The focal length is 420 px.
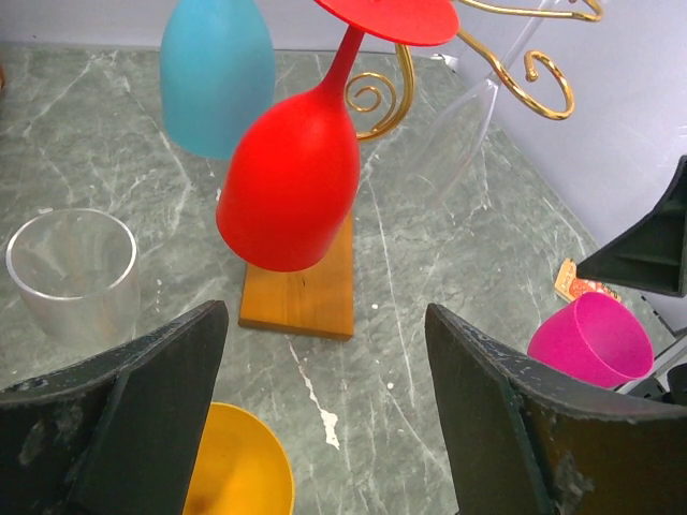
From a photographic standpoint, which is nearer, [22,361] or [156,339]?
[156,339]

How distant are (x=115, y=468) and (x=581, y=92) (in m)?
0.895

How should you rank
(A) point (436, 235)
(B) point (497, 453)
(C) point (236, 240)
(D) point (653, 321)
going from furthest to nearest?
(D) point (653, 321) > (A) point (436, 235) > (C) point (236, 240) > (B) point (497, 453)

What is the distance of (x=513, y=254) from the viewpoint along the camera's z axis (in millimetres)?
640

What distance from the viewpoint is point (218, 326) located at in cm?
13.8

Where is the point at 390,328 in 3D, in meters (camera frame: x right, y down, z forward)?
(0.056, 0.080, 0.490)

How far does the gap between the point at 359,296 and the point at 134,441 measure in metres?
0.418

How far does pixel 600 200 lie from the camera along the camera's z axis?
77.0 cm

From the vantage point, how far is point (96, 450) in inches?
2.85

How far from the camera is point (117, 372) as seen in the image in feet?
0.269

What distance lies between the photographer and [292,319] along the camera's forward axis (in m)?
0.432

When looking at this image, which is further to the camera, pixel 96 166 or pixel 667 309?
pixel 667 309

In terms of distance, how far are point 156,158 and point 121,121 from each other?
2.78 inches

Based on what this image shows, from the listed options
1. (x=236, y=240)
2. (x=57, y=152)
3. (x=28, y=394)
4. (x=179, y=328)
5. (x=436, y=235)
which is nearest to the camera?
(x=28, y=394)

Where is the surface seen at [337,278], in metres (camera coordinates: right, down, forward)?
(-0.005, 0.021, 0.478)

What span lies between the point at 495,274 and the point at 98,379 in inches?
23.16

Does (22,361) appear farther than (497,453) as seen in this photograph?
Yes

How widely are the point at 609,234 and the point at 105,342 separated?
0.829m

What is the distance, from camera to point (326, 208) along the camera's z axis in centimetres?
23.5

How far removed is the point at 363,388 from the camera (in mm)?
438

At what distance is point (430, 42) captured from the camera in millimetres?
153

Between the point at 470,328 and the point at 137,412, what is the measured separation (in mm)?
88

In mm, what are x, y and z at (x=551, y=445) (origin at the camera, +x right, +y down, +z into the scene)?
(35, 31, 70)
